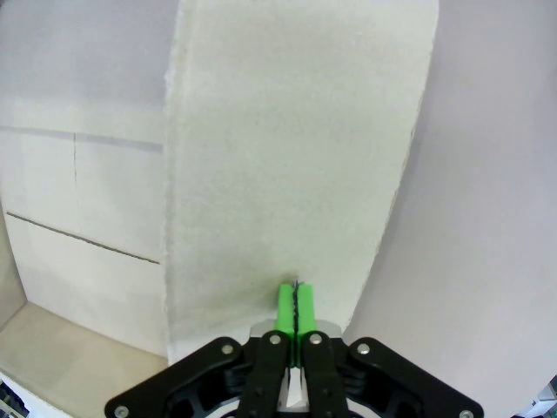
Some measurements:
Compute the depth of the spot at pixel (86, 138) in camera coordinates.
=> 7.8 inches or so.
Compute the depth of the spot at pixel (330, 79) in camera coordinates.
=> 4.3 inches or so.
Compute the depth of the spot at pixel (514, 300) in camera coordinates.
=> 8.8 inches or so.
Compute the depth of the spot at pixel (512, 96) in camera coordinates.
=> 6.2 inches or so.
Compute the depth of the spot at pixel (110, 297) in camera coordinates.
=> 10.2 inches or so.
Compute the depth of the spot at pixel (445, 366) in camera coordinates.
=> 10.3 inches or so.
